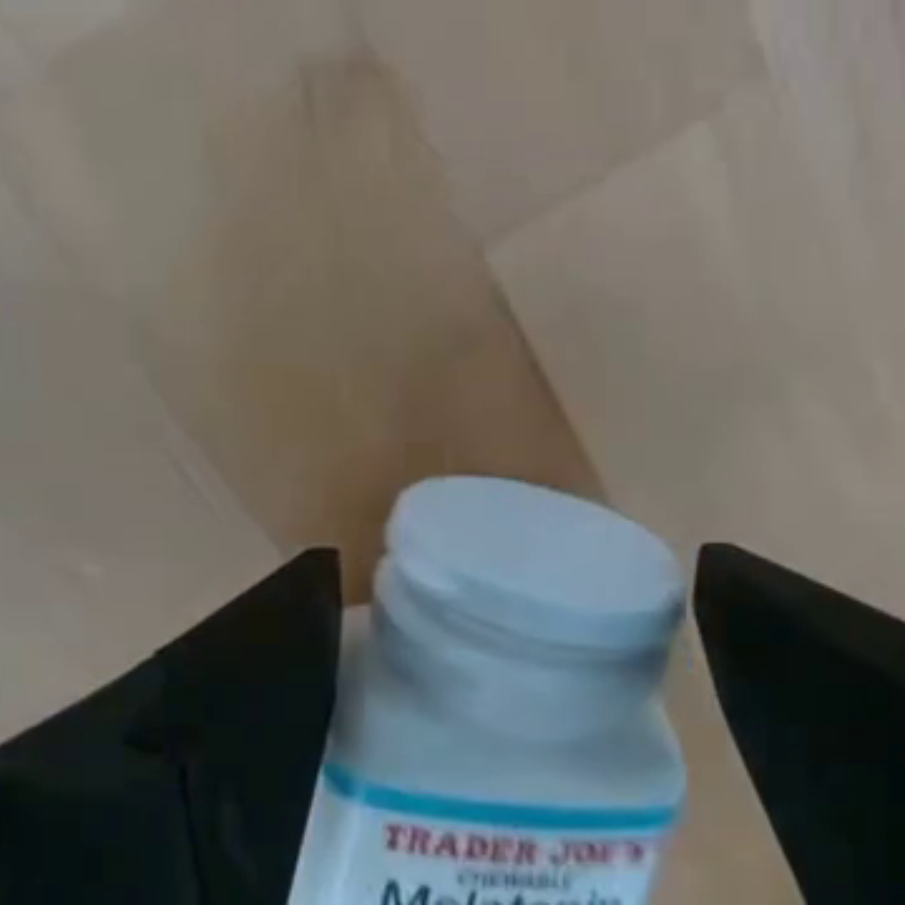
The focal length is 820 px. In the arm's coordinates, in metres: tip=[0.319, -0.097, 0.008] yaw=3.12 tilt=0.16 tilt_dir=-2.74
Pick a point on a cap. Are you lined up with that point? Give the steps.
Cap: at (539, 559)
Where the gripper would land: (522, 592)
Gap right in the image ~ 0.001 m
Gap up in the image ~ 0.007 m
Image right, in the arm's axes = (cos(yaw), sin(yaw)) = (cos(3.12), sin(3.12)) = (-1.000, 0.022)
Image up, in the arm's axes = (-sin(yaw), cos(yaw)) = (-0.022, -1.000)
Move = gap right * image right + gap up * image up = 0.001 * (-1.000, 0.022) + 0.007 * (-0.022, -1.000) = (-0.001, -0.007) m
Goal = tip + move = (0.319, -0.097) + (-0.001, -0.007) = (0.318, -0.104) m
Length of the move = sqrt((-0.001)**2 + (-0.007)**2) = 0.007 m
Lined up (within 0.02 m)? 0.007 < 0.02, so yes
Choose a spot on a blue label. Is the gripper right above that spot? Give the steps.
Blue label: at (506, 808)
Where the gripper would land: (522, 592)
Gap right in the image ~ -0.007 m
Gap up in the image ~ -0.016 m
Image right, in the arm's axes = (cos(yaw), sin(yaw)) = (cos(3.12), sin(3.12)) = (-1.000, 0.022)
Image up, in the arm's axes = (-sin(yaw), cos(yaw)) = (-0.022, -1.000)
Move = gap right * image right + gap up * image up = -0.007 * (-1.000, 0.022) + (-0.016) * (-0.022, -1.000) = (0.007, 0.016) m
Goal = tip + move = (0.319, -0.097) + (0.007, 0.016) = (0.326, -0.081) m
Length of the move = sqrt(0.007**2 + 0.016**2) = 0.017 m
Lined up (within 0.02 m)? 0.017 < 0.02, so yes
